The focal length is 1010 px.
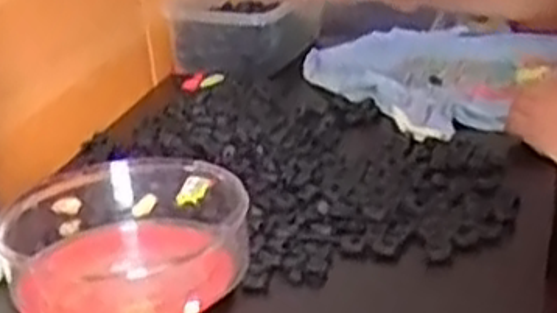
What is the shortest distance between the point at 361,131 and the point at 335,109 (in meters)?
0.051

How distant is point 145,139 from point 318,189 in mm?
199

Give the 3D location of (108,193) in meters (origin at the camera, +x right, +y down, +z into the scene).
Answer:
(-0.154, 0.034, 0.909)

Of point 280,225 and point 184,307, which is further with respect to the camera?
point 280,225

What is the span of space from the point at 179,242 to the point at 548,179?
0.356 m

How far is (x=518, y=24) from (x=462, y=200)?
0.612m

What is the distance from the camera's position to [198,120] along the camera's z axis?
1.058 m

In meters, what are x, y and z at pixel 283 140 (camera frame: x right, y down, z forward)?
(0.005, -0.016, 1.033)

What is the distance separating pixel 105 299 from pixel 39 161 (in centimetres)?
64.5

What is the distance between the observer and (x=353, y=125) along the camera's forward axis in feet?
3.620

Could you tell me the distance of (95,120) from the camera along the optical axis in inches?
54.64

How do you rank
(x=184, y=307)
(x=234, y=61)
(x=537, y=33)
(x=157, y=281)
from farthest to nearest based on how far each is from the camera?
(x=537, y=33)
(x=234, y=61)
(x=157, y=281)
(x=184, y=307)

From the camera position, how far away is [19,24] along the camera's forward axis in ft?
4.159

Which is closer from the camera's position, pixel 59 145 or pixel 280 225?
pixel 280 225

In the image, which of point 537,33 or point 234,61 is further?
point 537,33

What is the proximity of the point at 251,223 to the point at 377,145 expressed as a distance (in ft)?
0.802

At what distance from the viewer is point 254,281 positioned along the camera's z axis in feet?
2.665

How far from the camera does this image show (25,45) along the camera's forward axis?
50.46 inches

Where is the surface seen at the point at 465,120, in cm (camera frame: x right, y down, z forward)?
(19.8, -3.8, 109.4)

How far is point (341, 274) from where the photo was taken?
32.96 inches

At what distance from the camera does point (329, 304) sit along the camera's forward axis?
0.792m

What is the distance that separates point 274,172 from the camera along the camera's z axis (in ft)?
3.182

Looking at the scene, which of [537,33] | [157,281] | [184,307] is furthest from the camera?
[537,33]
